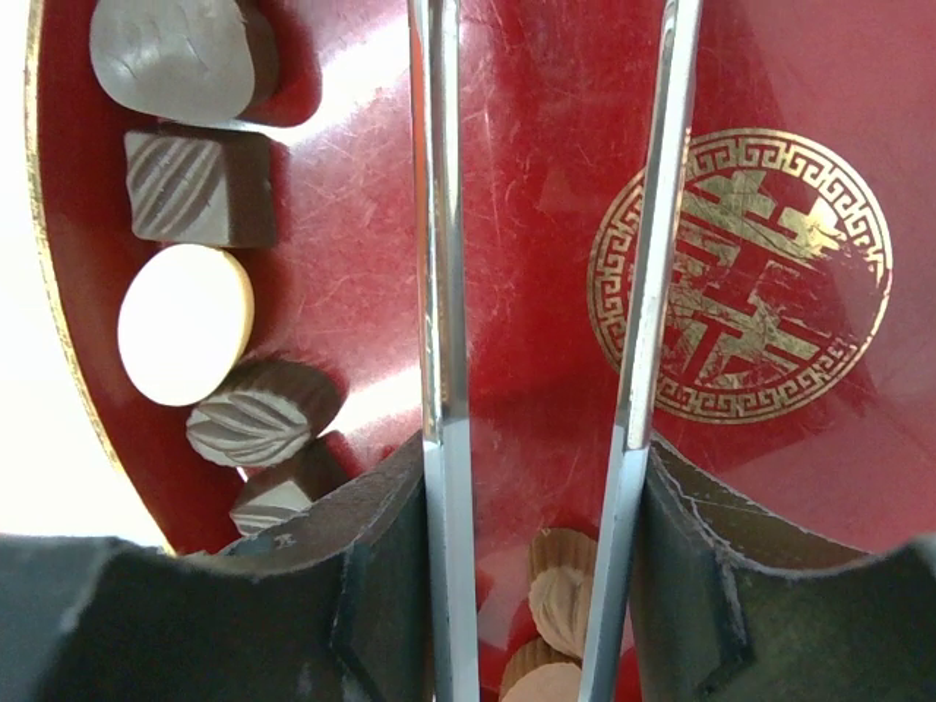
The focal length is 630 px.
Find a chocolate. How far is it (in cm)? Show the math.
Location: (182, 51)
Edges: (92, 62), (278, 62)
Span in the image = 278 - 92 = 186 px
Actual span ≈ 3.6 cm
Distance = focal length * actual span / span in the image = 630 * 3.6 / 186 = 12.2 cm
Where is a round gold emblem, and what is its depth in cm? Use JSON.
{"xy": [780, 281], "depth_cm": 14.6}
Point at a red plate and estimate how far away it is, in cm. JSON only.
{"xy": [913, 366], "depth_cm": 15.1}
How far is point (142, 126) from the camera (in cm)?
13.5
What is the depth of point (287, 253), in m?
0.150
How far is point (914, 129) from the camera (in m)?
0.134
